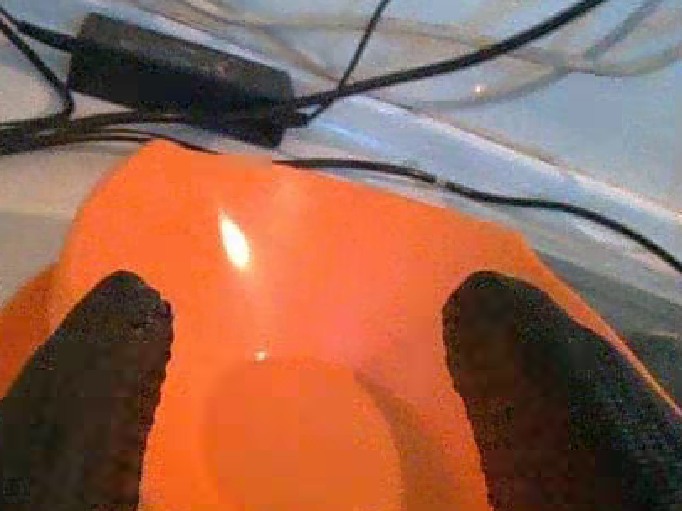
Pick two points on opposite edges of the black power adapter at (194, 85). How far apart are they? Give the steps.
Real span: about 14.2 cm
Opposite edges: (71, 47), (302, 118)
Apparent span = sqrt((302 - 71)^2 + (118 - 47)^2) = 242 px
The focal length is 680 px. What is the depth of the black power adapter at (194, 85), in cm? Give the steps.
Depth = focal length * real span / apparent span = 680 * 14.2 / 242 = 39.9 cm
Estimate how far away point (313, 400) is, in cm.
24.9
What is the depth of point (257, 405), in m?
0.239
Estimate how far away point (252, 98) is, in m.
0.402
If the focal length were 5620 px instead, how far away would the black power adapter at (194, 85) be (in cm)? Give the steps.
Depth = focal length * real span / apparent span = 5620 * 14.2 / 242 = 329.8 cm
